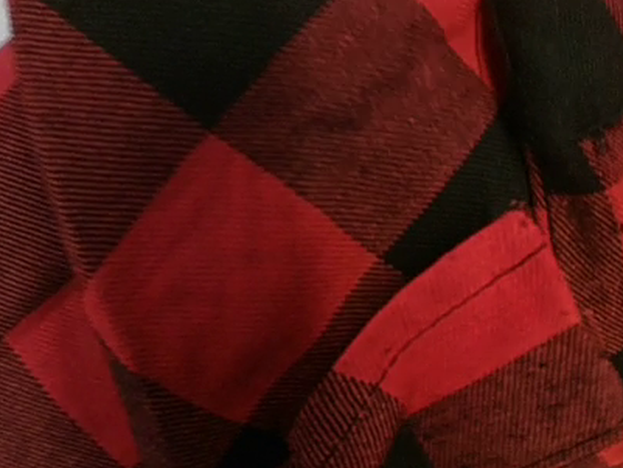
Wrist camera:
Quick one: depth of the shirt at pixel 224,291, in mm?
82
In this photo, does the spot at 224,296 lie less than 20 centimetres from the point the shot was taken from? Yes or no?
Yes.
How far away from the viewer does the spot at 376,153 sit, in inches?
3.3
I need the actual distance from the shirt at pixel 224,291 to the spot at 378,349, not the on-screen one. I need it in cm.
2.6
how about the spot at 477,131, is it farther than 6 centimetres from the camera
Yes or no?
Yes.
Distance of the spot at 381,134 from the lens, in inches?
3.3
